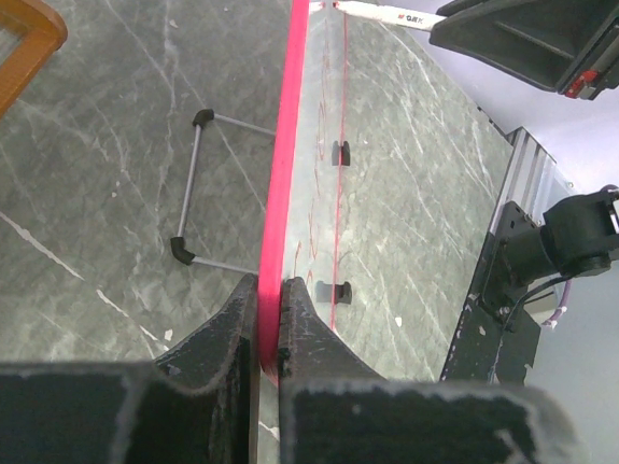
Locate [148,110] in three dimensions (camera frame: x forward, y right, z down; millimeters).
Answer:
(411, -145, -109)

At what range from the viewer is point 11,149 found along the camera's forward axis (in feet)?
1.105

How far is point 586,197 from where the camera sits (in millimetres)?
527

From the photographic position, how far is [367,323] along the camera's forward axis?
1.540ft

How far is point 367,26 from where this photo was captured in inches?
26.06

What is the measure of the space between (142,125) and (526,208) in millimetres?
571

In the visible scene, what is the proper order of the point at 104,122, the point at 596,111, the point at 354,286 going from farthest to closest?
the point at 596,111 > the point at 354,286 > the point at 104,122

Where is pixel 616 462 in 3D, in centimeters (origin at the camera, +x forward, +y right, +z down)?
(61.5, 40.1, 30.2)

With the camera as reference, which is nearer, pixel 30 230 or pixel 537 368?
pixel 30 230

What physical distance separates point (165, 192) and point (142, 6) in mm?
201

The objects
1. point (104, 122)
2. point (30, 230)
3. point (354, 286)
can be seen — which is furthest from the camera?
point (354, 286)

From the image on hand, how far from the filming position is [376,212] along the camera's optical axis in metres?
0.533

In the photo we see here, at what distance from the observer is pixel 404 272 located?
52.3cm

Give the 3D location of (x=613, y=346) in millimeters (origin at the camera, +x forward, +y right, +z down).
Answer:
(715, 461, 174)

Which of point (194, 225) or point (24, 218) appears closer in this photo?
point (24, 218)

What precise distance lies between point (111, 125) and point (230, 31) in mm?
192

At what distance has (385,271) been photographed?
50.8 cm

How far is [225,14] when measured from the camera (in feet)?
1.667

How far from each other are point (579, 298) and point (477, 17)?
0.589 metres

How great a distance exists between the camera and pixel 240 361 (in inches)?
3.31

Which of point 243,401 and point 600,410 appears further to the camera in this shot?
point 600,410

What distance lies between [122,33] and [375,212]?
31.6 centimetres

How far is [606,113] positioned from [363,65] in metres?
0.405
